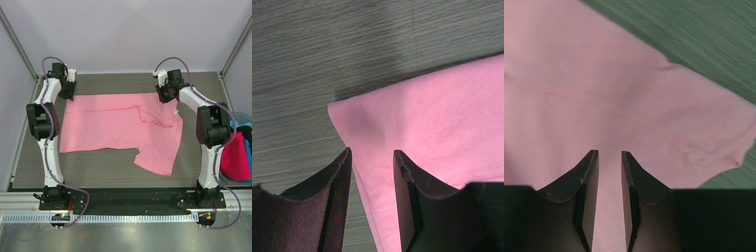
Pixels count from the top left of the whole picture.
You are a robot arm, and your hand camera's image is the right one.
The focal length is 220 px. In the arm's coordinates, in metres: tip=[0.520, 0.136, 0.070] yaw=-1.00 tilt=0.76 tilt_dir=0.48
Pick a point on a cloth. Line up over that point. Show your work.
Cloth: pixel (573, 79)
Where the gripper would land: (605, 143)
Error right in the image ≈ -0.027 m
Error up in the image ≈ 0.056 m
Image right, in the arm's axes = (cos(yaw), sin(yaw)) = (cos(-1.00), sin(-1.00)) = (0.540, -0.841)
Image up, in the arm's axes = (-sin(yaw), cos(yaw)) = (0.841, 0.540)
Move = error right × image right + error up × image up = -0.027 × (0.540, -0.841) + 0.056 × (0.841, 0.540) = (0.033, 0.053) m
New position = tip + move = (0.520, 0.136) + (0.033, 0.053) = (0.553, 0.189) m
Distance to move = √(0.033² + 0.053²) = 0.062 m
Lined up already (within 0.02 m)? 0.062 ≥ 0.02, so no
